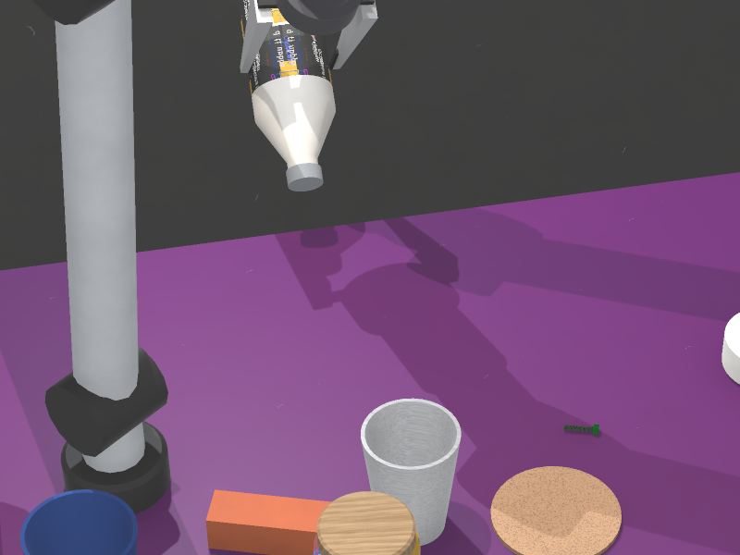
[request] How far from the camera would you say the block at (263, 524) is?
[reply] 5.2 ft.
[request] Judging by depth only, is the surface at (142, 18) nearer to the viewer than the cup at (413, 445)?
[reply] No.
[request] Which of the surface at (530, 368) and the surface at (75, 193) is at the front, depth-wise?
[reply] The surface at (75, 193).
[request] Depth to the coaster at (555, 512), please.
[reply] 5.3 ft.
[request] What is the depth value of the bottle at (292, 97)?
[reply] 5.9 ft.
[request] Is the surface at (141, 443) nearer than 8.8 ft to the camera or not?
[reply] Yes.
